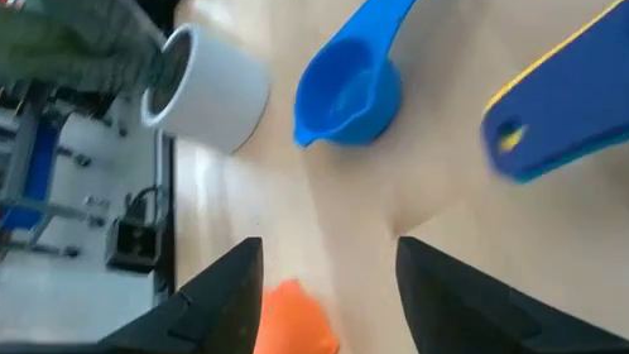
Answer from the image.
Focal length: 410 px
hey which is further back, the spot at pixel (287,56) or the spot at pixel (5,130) The spot at pixel (5,130)
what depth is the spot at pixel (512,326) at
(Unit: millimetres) About 62 mm
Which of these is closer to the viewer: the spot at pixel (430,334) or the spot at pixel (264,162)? The spot at pixel (430,334)
